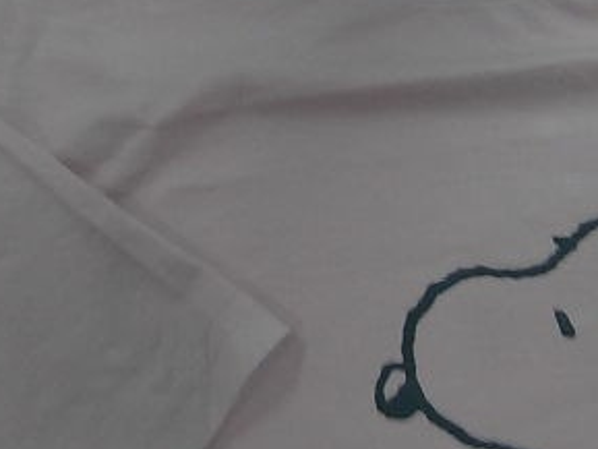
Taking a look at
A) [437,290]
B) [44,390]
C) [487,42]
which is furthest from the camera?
[487,42]

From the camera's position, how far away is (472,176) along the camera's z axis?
0.302m

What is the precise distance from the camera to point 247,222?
290mm

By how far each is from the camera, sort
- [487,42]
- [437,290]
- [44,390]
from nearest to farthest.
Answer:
[44,390] < [437,290] < [487,42]

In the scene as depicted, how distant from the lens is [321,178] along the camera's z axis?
0.974 feet

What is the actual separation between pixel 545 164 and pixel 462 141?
26 mm

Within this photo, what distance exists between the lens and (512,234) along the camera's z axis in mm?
297

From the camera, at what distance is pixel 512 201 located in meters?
0.301

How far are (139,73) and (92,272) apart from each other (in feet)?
0.216

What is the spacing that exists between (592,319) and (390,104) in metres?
0.088

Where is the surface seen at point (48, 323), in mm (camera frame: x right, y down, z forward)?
(-72, 28, 275)

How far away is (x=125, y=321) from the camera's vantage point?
0.277 m

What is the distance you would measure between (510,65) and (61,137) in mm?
146

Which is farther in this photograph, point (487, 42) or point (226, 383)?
point (487, 42)

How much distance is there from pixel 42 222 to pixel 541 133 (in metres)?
0.157

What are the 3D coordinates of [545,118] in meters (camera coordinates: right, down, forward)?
(0.078, -0.034, 0.310)

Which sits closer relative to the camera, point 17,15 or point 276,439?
point 276,439

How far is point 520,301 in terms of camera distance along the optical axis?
11.47 inches

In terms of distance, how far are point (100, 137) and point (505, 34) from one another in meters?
0.136

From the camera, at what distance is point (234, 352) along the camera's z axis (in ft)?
0.912

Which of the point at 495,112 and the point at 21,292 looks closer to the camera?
the point at 21,292

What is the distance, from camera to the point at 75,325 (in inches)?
10.83

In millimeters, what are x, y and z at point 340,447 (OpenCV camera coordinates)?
(11, 61, 273)
